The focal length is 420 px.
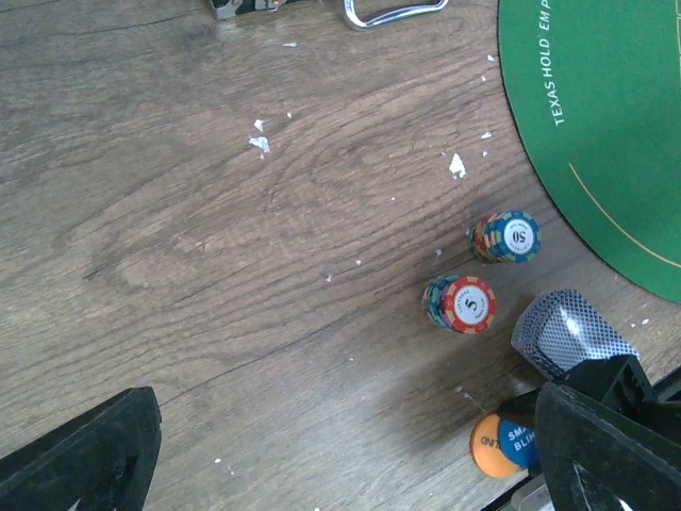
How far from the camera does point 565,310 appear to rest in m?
0.326

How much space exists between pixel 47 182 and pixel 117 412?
260 millimetres

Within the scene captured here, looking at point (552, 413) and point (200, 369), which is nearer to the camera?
point (552, 413)

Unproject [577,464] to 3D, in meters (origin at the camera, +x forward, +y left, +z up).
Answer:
(0.080, -0.045, -0.040)

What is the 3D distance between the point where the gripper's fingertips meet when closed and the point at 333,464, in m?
0.232

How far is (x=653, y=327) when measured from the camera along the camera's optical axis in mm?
387

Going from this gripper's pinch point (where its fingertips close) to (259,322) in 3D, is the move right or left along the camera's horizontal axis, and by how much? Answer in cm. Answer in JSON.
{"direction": "left", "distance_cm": 6.2}

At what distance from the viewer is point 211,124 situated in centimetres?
30.5

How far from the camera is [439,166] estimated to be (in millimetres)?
349

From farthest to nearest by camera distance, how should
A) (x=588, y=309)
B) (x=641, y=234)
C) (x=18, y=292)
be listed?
(x=641, y=234), (x=588, y=309), (x=18, y=292)

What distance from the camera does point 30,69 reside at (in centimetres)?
27.9

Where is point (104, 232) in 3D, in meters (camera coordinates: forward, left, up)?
(0.278, 0.161, 0.018)

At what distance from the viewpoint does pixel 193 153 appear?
0.981 ft

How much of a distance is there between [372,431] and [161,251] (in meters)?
0.200

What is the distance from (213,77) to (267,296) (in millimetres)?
169

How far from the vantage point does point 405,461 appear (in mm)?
312

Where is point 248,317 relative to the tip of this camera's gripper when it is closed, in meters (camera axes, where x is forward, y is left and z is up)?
(0.200, 0.069, -0.007)

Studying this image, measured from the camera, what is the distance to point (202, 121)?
0.304 m

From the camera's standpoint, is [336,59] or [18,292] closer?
[18,292]

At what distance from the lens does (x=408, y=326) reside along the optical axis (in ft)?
1.066

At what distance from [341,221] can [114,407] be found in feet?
0.825

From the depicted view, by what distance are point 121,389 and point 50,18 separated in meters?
0.258

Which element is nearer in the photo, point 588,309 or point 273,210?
point 273,210

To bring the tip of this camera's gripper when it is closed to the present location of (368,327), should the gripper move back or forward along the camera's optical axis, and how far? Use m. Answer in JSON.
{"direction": "forward", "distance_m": 0.222}

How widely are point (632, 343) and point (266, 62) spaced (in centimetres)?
40.2

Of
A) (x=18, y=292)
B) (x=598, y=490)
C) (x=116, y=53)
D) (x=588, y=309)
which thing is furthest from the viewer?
(x=588, y=309)

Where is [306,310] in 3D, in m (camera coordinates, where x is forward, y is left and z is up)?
(0.306, 0.028, -0.037)
